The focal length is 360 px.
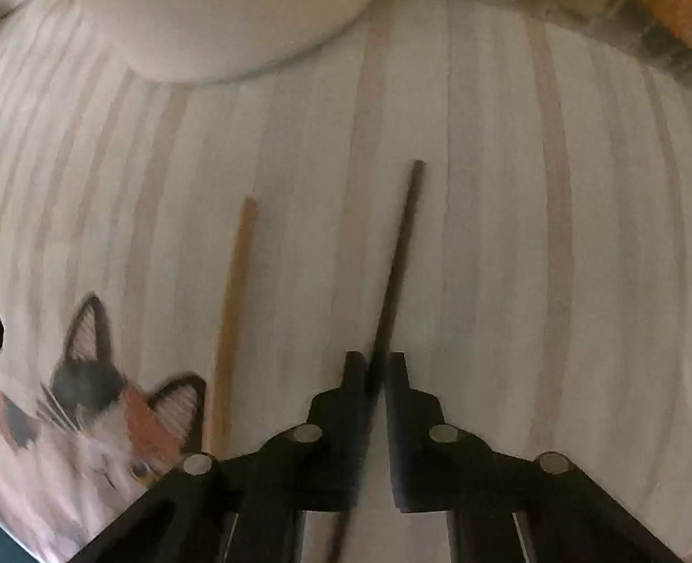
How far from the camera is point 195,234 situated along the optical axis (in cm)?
12.4

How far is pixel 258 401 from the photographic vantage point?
0.119m

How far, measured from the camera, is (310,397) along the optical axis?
11.8 centimetres

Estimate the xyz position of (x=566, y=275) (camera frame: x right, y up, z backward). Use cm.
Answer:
(7.8, 0.2, -11.2)

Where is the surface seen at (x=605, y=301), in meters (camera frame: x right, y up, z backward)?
(0.096, -0.008, -0.109)

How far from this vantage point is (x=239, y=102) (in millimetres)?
128

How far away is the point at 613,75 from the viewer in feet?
0.390

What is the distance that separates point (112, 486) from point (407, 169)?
183 mm

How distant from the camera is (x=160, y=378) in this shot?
120mm

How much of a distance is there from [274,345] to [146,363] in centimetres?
5.4

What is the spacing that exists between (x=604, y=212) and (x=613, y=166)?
0.078 feet

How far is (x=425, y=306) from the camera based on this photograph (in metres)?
0.116

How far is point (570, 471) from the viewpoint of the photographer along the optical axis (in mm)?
59

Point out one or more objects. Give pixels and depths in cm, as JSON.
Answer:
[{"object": "light wooden chopstick", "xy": [230, 320], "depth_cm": 12.2}, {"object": "dark chopstick", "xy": [399, 250], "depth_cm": 11.9}, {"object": "striped mat", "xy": [607, 227], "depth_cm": 11.3}]

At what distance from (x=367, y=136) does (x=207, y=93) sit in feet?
0.237
